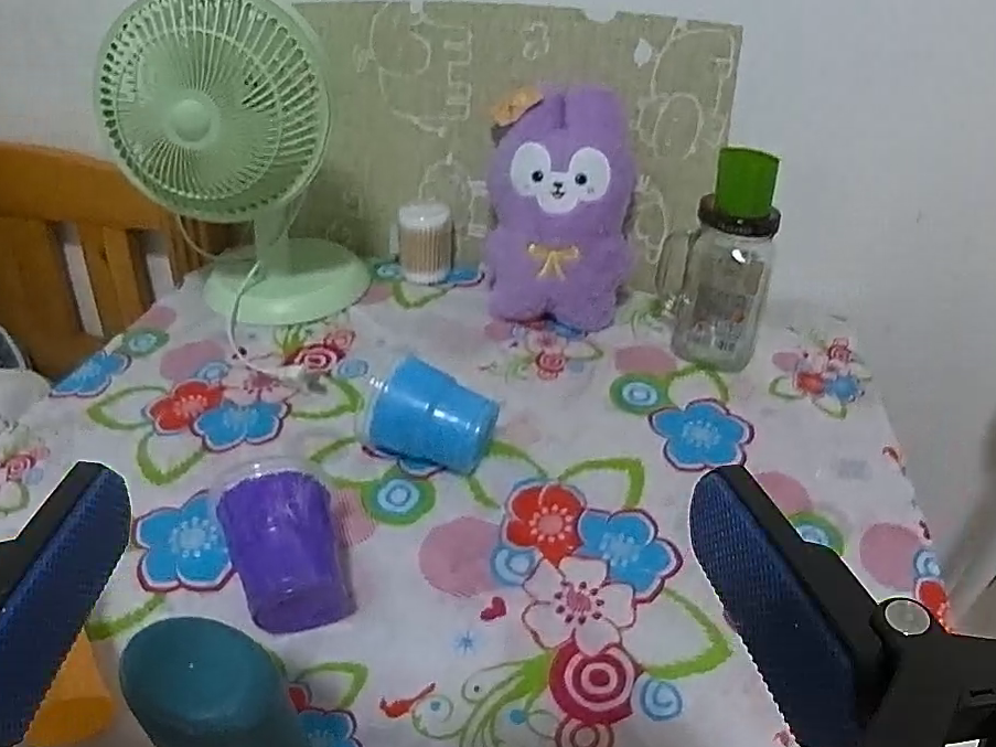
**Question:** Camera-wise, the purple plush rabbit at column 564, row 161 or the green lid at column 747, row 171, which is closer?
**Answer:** The green lid is nearer.

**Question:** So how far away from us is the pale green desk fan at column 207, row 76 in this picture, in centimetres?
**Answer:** I'd estimate 50 centimetres.

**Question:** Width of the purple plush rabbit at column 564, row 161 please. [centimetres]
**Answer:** Around 13 centimetres, I'd say.

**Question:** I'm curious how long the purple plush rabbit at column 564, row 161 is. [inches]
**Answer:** I make the purple plush rabbit at column 564, row 161 about 9 inches.

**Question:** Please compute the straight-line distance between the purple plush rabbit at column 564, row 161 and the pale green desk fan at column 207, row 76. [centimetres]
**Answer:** I get 32 centimetres.

